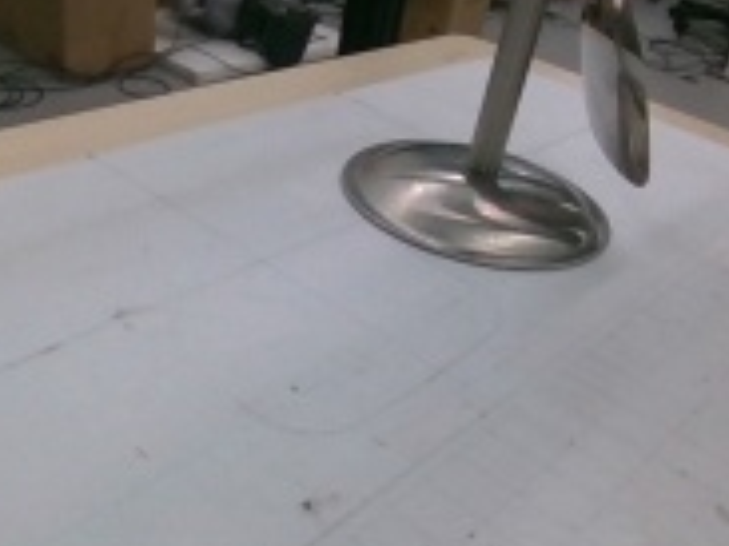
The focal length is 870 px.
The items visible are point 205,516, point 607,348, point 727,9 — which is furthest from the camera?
point 727,9

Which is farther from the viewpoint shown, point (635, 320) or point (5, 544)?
point (635, 320)

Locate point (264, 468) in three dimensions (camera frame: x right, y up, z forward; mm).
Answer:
(-33, -65, 282)

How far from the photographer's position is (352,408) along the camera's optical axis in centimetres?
31.7

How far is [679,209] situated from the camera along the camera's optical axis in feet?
1.761

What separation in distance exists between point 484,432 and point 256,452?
0.086 m

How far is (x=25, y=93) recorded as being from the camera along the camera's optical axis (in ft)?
6.963

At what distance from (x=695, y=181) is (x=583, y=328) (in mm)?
234

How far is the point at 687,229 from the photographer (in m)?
0.512

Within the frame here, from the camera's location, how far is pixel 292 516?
267 mm

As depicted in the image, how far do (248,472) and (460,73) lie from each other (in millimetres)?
488

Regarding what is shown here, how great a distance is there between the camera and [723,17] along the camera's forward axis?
3893 mm

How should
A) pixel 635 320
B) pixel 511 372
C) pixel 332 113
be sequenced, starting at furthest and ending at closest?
pixel 332 113, pixel 635 320, pixel 511 372

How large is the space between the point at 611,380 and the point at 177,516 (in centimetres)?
19.3

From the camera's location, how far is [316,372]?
33.2cm

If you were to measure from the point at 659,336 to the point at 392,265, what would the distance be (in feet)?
0.412

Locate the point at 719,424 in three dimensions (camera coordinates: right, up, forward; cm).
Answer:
(14.0, -6.1, 35.2)

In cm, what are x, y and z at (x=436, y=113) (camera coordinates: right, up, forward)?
(4.8, 10.8, 60.5)

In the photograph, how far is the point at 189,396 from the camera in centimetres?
30.6

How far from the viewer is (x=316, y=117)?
0.561m

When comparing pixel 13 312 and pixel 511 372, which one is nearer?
pixel 13 312

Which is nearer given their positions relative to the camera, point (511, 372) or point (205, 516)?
point (205, 516)
